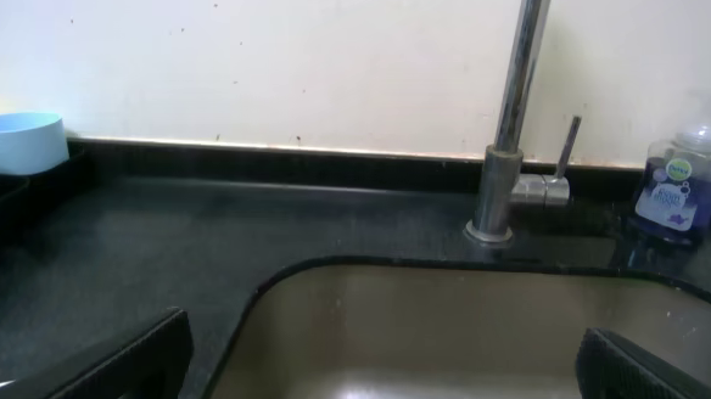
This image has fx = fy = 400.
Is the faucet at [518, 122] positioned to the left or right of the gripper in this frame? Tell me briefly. Right, as far as I can tell.
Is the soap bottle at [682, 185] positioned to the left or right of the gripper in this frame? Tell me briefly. Right, as far as I can tell.
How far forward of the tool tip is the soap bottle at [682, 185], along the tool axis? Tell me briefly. 27.8 cm.
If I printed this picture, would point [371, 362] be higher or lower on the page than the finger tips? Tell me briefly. Point [371, 362] is lower in the picture.
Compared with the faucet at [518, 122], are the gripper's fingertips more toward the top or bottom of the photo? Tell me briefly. The gripper's fingertips are closer to the bottom edge than the faucet at [518, 122].
